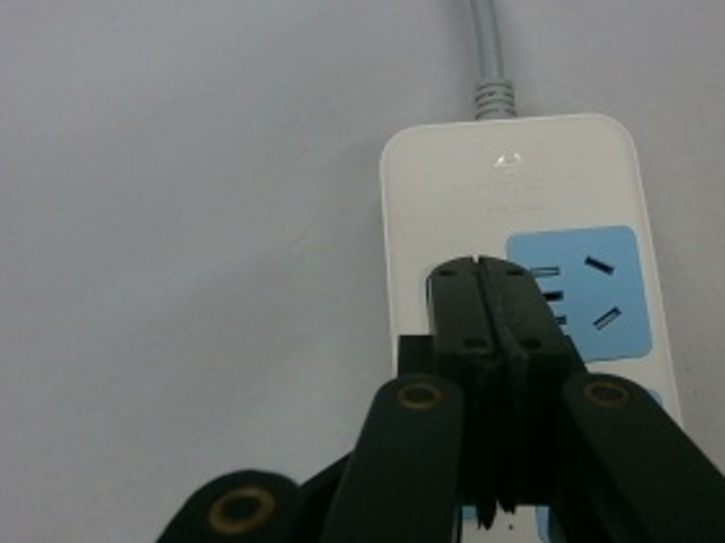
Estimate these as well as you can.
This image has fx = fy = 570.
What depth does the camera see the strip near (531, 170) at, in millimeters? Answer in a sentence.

The strip near (531, 170) sits about 150mm away.

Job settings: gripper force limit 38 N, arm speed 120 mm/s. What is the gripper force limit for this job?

The gripper force limit is 38 N.

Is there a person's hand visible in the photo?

No, there is no person's hand in view.

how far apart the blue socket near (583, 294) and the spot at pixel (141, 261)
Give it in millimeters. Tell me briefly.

Straight line: 135mm.

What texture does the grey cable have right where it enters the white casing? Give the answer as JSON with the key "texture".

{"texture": "ribbed"}

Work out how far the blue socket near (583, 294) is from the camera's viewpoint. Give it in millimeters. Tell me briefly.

142mm, roughly.

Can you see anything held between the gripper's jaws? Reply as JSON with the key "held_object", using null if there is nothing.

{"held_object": null}

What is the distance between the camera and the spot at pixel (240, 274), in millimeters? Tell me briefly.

Around 183mm.

